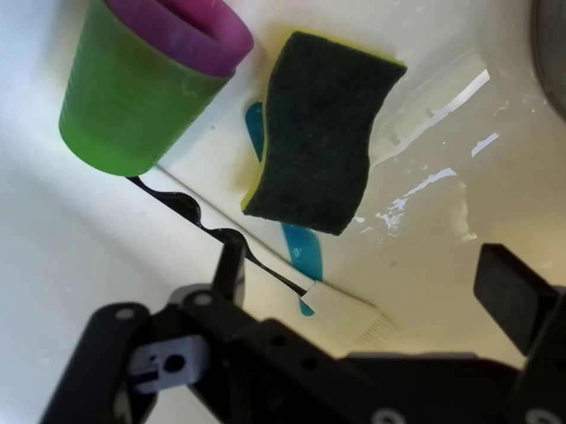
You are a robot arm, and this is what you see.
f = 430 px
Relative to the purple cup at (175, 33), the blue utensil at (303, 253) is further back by 5.4 in.
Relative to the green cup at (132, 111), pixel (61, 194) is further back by 3.0 in.
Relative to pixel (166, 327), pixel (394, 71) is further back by 5.3 in.
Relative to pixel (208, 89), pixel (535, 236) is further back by 3.9 in.
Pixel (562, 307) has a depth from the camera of 4.5 in.
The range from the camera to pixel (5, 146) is 10.5 in.
